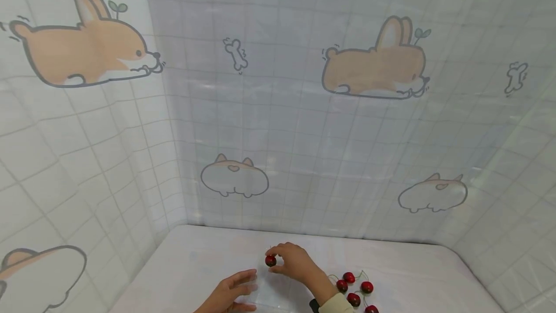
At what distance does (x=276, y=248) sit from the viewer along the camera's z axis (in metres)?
0.550

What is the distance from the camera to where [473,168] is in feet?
1.828

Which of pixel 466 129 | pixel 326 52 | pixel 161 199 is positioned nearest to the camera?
pixel 326 52

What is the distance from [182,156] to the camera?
62.8 centimetres

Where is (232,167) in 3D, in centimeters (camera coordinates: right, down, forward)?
(-13.3, 3.4, 60.2)

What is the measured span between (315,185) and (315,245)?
0.268 metres

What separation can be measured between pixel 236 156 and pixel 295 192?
8.66 inches

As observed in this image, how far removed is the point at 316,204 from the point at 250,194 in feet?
0.710

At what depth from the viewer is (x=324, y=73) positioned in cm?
44.9

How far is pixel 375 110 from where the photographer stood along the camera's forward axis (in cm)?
47.6

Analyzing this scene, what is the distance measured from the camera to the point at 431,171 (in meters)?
0.550

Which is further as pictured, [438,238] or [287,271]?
[438,238]

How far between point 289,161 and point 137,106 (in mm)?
406

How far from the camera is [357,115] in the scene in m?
0.488

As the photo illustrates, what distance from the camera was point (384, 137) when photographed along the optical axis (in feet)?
1.668

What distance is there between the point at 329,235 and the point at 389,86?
22.45 inches

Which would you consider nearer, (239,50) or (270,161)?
(239,50)

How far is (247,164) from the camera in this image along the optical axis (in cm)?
59.3

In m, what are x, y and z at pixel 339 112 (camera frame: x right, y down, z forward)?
(0.150, -0.118, 0.491)

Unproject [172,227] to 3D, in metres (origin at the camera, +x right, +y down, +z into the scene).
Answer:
(-0.378, 0.282, 0.745)

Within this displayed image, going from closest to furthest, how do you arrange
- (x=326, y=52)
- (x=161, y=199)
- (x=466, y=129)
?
(x=326, y=52)
(x=466, y=129)
(x=161, y=199)

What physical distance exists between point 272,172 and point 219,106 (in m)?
0.247
